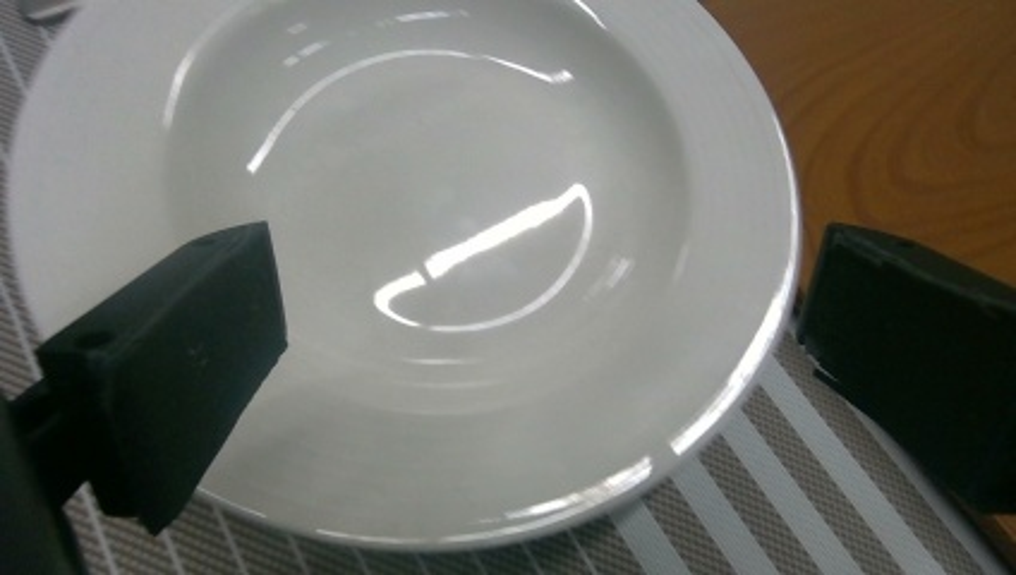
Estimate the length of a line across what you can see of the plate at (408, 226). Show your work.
Real size: about 19.0 cm
Opposite edges: (20, 275), (794, 275)
Size in pixels = 794 - 20 = 774 px
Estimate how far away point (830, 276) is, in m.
0.080
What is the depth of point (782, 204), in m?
0.153
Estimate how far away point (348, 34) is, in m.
0.177
